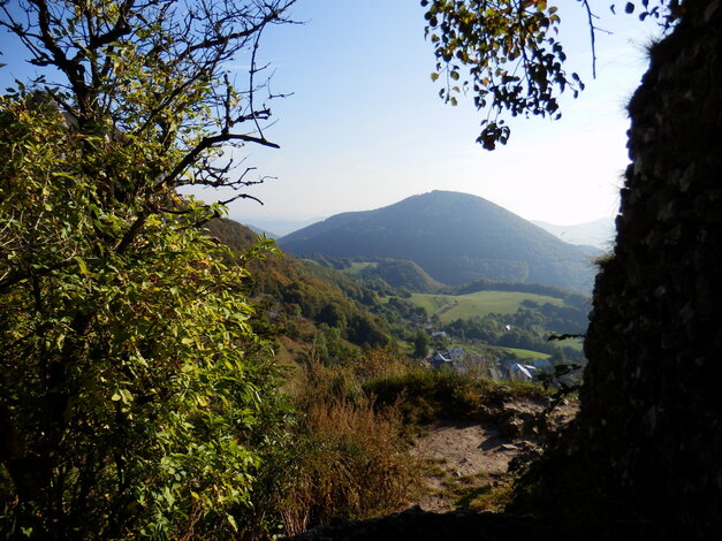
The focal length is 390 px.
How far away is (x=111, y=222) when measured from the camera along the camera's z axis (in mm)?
2682

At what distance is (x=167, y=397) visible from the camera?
8.91 feet

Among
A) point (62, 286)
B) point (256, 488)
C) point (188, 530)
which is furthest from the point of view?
point (256, 488)

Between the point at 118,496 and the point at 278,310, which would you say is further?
the point at 278,310

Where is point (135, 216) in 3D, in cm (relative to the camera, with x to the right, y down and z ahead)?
(-176, -42, 308)

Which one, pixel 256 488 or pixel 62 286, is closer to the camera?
pixel 62 286

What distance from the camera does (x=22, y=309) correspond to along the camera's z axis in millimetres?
2803

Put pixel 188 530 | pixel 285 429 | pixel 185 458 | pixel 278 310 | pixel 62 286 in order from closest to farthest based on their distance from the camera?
1. pixel 62 286
2. pixel 185 458
3. pixel 188 530
4. pixel 285 429
5. pixel 278 310

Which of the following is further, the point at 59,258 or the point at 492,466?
the point at 492,466

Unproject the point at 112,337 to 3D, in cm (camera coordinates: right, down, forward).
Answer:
(-156, 42, 247)

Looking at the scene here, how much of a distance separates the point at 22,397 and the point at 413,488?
4.35 meters

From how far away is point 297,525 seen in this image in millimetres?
3955

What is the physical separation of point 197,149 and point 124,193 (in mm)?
733

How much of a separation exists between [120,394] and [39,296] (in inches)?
42.5

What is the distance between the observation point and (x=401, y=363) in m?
10.5

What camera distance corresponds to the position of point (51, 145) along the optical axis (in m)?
2.56

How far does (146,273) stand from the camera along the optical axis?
2.50 metres

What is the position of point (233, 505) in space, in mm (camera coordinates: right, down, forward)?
(-1348, 2483, 4160)

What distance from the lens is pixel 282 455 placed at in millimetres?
4172

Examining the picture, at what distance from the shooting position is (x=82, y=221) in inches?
91.7

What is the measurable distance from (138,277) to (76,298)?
36 cm

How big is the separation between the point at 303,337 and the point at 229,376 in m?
49.6

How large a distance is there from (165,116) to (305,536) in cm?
364
